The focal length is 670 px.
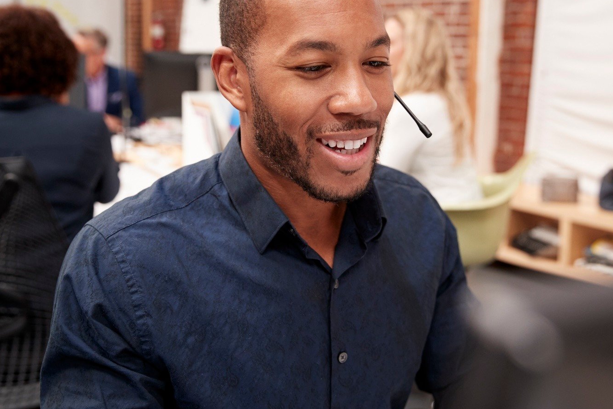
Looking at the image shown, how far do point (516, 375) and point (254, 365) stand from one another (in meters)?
0.70

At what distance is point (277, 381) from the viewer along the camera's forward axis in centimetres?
91

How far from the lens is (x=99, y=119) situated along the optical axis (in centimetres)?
213

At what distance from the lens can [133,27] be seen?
7.53 m

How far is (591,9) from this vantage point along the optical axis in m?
3.52

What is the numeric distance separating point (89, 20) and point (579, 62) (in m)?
4.93

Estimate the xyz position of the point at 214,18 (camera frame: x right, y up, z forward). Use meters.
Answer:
(-0.18, 0.36, 1.32)

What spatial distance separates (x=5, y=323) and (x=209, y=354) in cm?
108

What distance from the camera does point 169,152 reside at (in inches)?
132

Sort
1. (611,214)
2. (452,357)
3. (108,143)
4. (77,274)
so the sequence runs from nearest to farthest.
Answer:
(77,274) → (452,357) → (108,143) → (611,214)

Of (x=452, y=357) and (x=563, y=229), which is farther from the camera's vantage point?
(x=563, y=229)

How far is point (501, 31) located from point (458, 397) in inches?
155

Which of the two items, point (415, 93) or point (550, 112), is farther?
point (550, 112)

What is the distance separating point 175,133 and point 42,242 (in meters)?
2.07

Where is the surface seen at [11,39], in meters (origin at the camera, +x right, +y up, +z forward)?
(-0.92, 0.52, 2.17)

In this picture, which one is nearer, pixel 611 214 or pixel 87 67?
pixel 611 214

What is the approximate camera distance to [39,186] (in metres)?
1.70

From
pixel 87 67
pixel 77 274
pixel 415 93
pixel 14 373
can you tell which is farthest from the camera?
pixel 87 67

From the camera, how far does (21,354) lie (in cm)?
177

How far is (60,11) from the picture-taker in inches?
260

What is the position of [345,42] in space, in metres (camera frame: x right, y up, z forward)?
(0.05, 0.21, 0.86)

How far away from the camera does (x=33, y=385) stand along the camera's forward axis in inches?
70.2

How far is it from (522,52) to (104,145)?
2667mm
